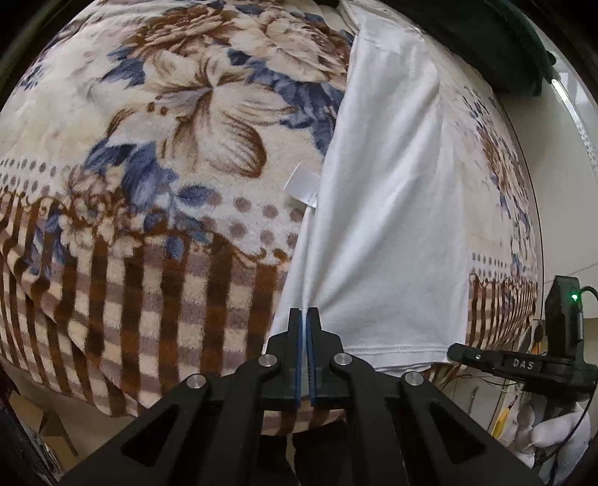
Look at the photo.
what depth is the spot at [345, 118] at
No need to be exact. Answer: About 18 centimetres
Give an estimate of the distance between the blanket at [157, 157] and the white label at [302, 184]. No need to be exact. Answer: About 12 centimetres
What's the z-distance of the spot at [369, 192] from the camera? No need to be exact. Answer: About 18 centimetres
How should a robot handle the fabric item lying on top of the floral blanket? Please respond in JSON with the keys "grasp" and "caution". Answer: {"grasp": "Pinch the fabric gently at an edge or hem and lift it slowly.", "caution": "Avoid gripping the blanket underneath or pulling on the small tag at the side."}
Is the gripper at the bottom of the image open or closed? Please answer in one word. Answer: Closed
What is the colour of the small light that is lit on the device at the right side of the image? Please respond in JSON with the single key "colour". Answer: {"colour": "green"}
